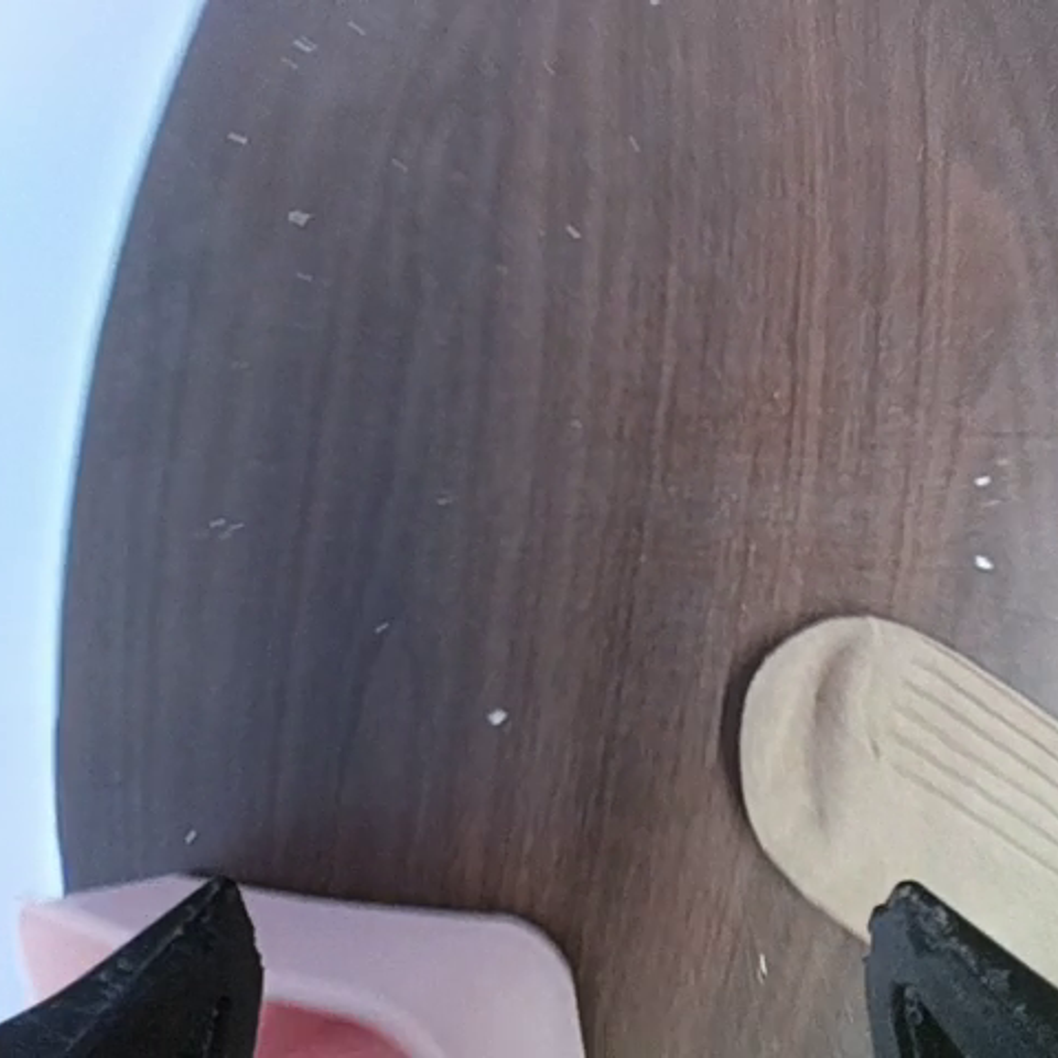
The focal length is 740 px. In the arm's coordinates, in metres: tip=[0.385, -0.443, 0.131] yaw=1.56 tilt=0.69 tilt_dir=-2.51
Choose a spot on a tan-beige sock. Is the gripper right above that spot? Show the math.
Tan-beige sock: pixel (895, 765)
Going straight down, the gripper lands at: (747, 780)
Error right in the image ≈ 0.042 m
Error up in the image ≈ 0.004 m
Image right, in the arm's axes = (cos(yaw), sin(yaw)) = (cos(1.56), sin(1.56)) = (0.011, 1.000)
Image up, in the arm's axes = (-sin(yaw), cos(yaw)) = (-1.000, 0.011)
Move = error right × image right + error up × image up = 0.042 × (0.011, 1.000) + 0.004 × (-1.000, 0.011) = (-0.004, 0.042) m
Goal = tip + move = (0.385, -0.443) + (-0.004, 0.042) = (0.381, -0.401) m
Distance to move = √((-0.004)² + 0.042²) = 0.042 m
Lined up (within 0.02 m)? 0.042 ≥ 0.02, so no
